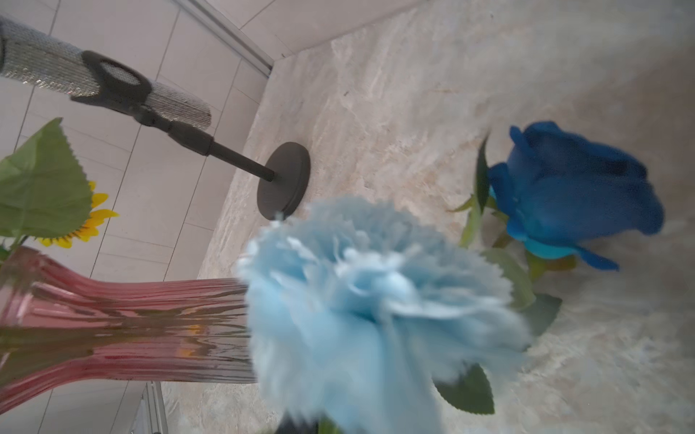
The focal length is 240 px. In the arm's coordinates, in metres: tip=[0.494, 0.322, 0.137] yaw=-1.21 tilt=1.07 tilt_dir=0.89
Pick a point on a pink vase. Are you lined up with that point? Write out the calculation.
Pink vase: at (80, 327)
Spot straight below the gripper: (448, 353)
Gap right in the picture ≈ -0.174 m
Gap up in the picture ≈ 0.013 m
Picture right, in the arm's axes = (cos(yaw), sin(yaw)) = (cos(-1.21), sin(-1.21)) = (0.353, -0.936)
Picture up, in the arm's axes = (-sin(yaw), cos(yaw)) = (0.936, 0.353)
Move = gap right * picture right + gap up * picture up = -0.174 * (0.353, -0.936) + 0.013 * (0.936, 0.353) = (-0.049, 0.167) m
Goal = tip + move = (0.494, 0.322) + (-0.049, 0.167) = (0.445, 0.489) m
Length of the move = sqrt((-0.049)^2 + 0.167^2) = 0.174 m
Lined up (within 0.02 m)? 0.174 >= 0.02, so no
